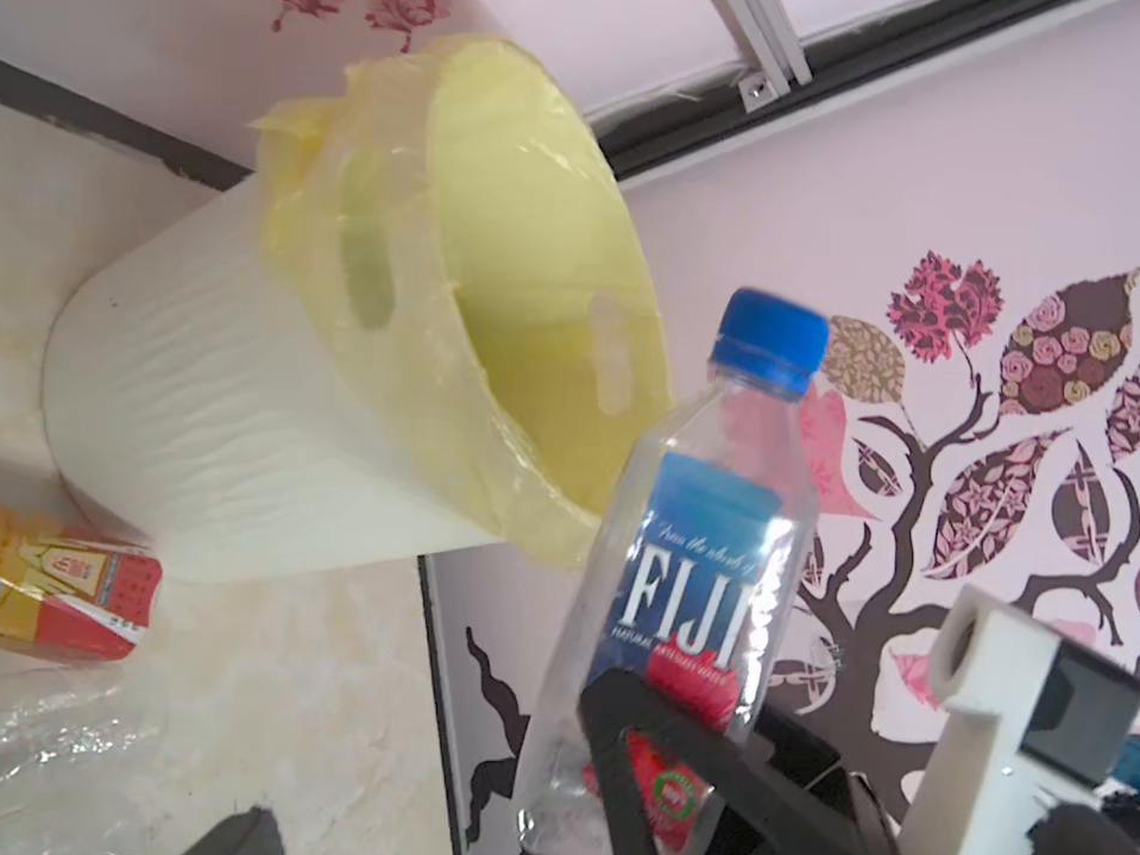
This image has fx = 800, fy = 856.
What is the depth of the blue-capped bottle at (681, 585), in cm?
22.1
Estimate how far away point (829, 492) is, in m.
0.659
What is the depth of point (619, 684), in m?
0.218
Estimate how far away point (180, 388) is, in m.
0.410
